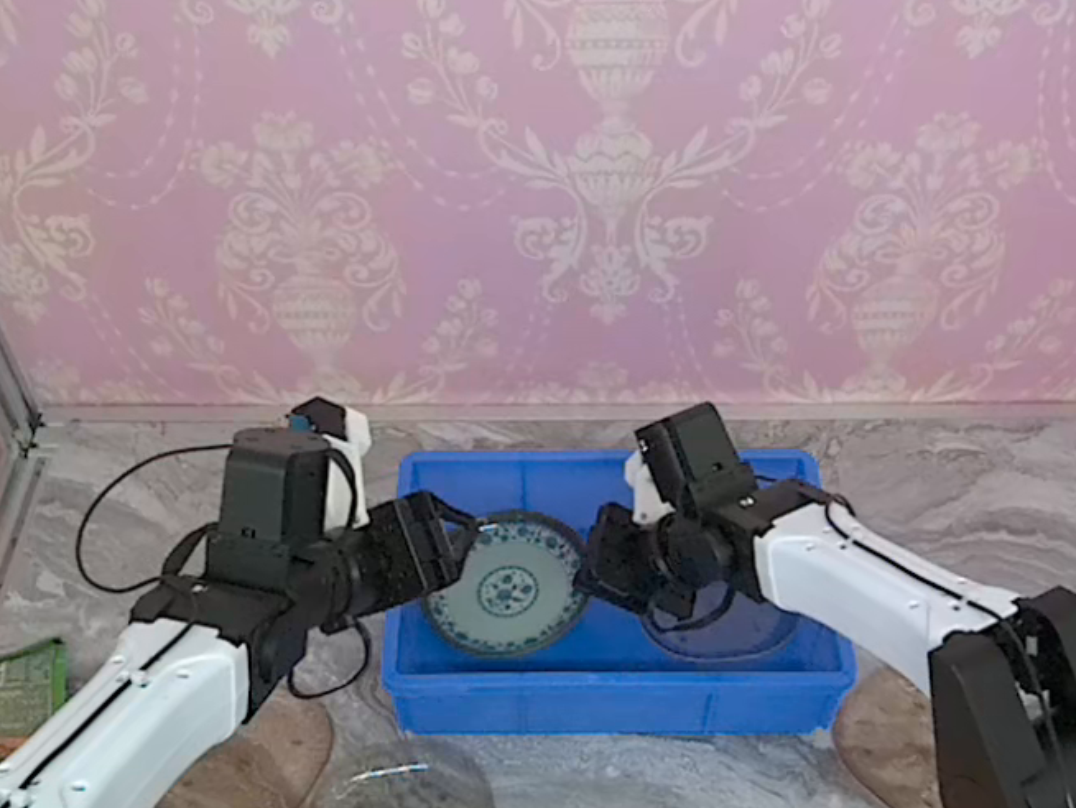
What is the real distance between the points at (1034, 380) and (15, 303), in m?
1.02
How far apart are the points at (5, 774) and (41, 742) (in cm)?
2.3
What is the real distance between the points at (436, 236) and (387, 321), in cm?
11.8
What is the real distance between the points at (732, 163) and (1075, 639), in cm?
57.2
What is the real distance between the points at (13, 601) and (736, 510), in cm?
67.6
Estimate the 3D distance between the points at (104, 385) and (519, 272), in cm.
45.4
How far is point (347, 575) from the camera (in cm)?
76.7
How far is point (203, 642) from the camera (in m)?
0.62
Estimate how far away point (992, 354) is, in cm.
122.0
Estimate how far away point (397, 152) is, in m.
1.04
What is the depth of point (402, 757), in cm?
99.4
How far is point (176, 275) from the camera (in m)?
1.15
